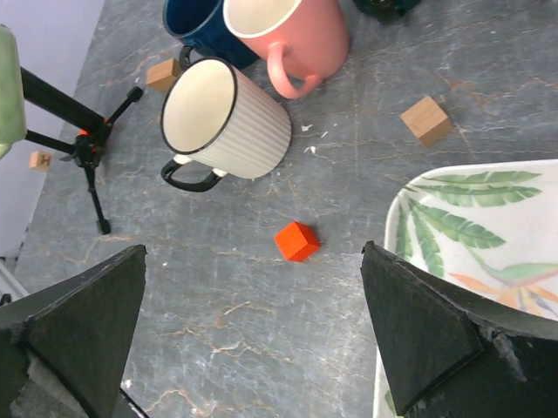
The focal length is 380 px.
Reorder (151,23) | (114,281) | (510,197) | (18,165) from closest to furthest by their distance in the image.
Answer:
(114,281) → (510,197) → (151,23) → (18,165)

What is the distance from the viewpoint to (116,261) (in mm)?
116

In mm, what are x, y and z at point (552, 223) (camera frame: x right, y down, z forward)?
(175, 9, 250)

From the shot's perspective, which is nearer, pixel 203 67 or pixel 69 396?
pixel 69 396

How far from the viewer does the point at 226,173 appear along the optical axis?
380mm

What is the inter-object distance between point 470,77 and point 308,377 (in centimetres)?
27.5

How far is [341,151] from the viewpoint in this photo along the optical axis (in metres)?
0.35

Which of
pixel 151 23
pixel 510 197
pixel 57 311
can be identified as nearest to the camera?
pixel 57 311

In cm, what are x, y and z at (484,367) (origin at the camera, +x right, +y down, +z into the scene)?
(3.8, 2.9, 7.1)

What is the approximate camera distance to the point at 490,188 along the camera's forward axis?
0.27 metres

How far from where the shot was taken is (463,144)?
0.29m

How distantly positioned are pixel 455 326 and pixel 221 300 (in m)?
0.33

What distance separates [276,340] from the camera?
1.128 feet

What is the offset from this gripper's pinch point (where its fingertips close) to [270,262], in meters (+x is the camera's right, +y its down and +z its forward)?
(0.002, 0.034, 0.214)

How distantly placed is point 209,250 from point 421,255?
0.22 metres

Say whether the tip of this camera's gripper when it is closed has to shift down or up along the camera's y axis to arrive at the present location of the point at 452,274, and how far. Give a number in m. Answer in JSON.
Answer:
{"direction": "down", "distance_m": 0.030}

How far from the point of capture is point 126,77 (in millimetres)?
564

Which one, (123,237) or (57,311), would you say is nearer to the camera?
(57,311)

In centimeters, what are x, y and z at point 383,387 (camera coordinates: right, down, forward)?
(7.5, 12.9, 27.4)

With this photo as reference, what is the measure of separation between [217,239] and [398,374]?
31.0 centimetres

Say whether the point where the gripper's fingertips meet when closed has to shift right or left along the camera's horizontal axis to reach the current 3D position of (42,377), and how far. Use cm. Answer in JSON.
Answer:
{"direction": "left", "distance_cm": 3.8}

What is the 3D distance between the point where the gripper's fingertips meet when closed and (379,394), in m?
0.19

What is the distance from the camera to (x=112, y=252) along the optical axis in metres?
0.50

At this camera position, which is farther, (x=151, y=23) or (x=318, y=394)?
(x=151, y=23)

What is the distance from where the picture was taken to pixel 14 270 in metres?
0.66

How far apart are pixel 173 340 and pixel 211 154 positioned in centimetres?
22.2

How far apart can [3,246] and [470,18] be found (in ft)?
2.70
